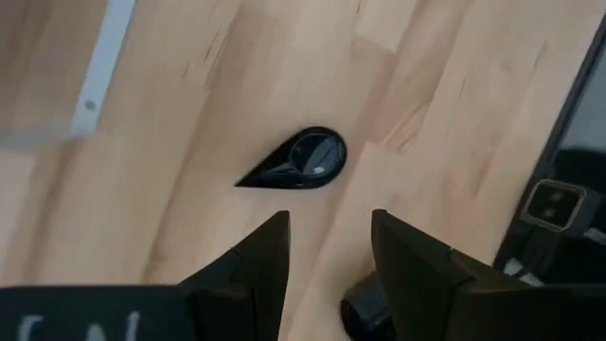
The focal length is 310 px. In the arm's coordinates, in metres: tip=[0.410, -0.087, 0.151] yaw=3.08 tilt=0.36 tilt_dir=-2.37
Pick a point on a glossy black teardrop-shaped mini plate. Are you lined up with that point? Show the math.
Glossy black teardrop-shaped mini plate: pixel (304, 165)
Where the gripper would land: (275, 184)
Gap right in the image ~ 0.024 m
Gap up in the image ~ 0.015 m
Image right, in the arm's axes = (cos(yaw), sin(yaw)) = (cos(3.08), sin(3.08)) = (-0.998, 0.062)
Image up, in the arm's axes = (-sin(yaw), cos(yaw)) = (-0.062, -0.998)
Move = gap right * image right + gap up * image up = 0.024 * (-0.998, 0.062) + 0.015 * (-0.062, -0.998) = (-0.025, -0.013) m
New position = tip + move = (0.410, -0.087) + (-0.025, -0.013) = (0.385, -0.100) m
Length of the move = sqrt((-0.025)**2 + (-0.013)**2) = 0.028 m
Lined up (within 0.02 m)? 0.028 >= 0.02, so no
